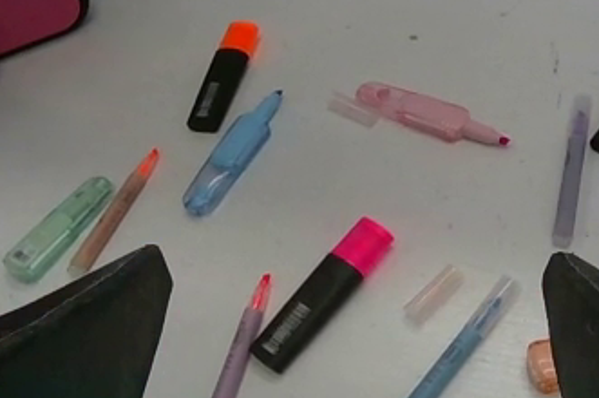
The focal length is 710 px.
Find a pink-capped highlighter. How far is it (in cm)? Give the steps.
Position in the image: (446, 120)
Edge pixels: (357, 91), (510, 142)
Size in pixels = √((510 − 357)² + (142 − 91)²) = 161 px
Physical size ≈ 11.8 cm
Distance from the camera = focal length × physical size / size in pixels = 710 × 11.8 / 161 = 52.0 cm
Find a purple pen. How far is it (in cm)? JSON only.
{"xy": [225, 395], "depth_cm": 38.6}
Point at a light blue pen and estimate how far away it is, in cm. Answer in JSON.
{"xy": [502, 295], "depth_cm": 40.6}
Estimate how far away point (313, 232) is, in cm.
45.1
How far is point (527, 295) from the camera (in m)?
0.406
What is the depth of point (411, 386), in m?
0.381
